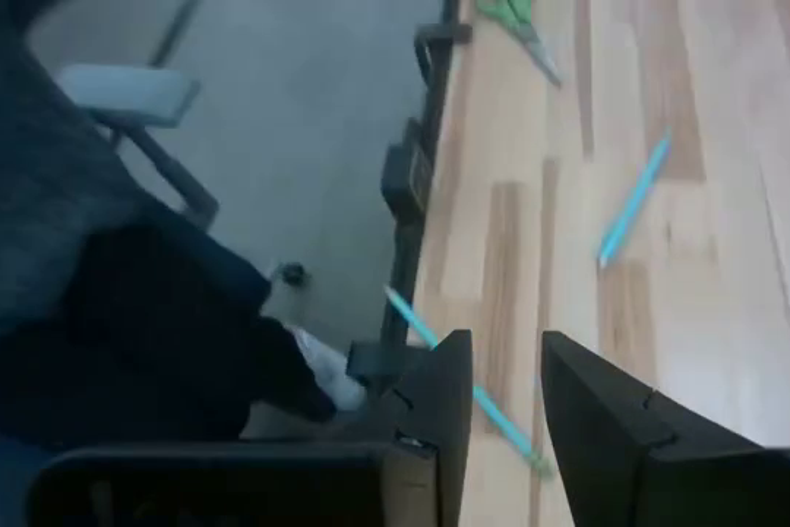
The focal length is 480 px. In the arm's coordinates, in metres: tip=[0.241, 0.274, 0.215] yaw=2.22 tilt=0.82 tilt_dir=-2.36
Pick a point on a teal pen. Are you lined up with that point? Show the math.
Teal pen: at (615, 239)
Going straight down, the gripper lands at: (527, 445)
Offset right in the picture ≈ 0.076 m
Offset up in the picture ≈ 0.152 m
Picture right, in the arm's axes = (cos(yaw), sin(yaw)) = (cos(2.22), sin(2.22)) = (-0.605, 0.797)
Picture up, in the arm's axes = (-sin(yaw), cos(yaw)) = (-0.797, -0.605)
Move = offset right × picture right + offset up × picture up = 0.076 × (-0.605, 0.797) + 0.152 × (-0.797, -0.605) = (-0.167, -0.031) m
New position = tip + move = (0.241, 0.274) + (-0.167, -0.031) = (0.074, 0.243) m
Length of the move = √((-0.167)² + (-0.031)²) = 0.170 m
Lined up (within 0.02 m)? 0.170 ≥ 0.02, so no
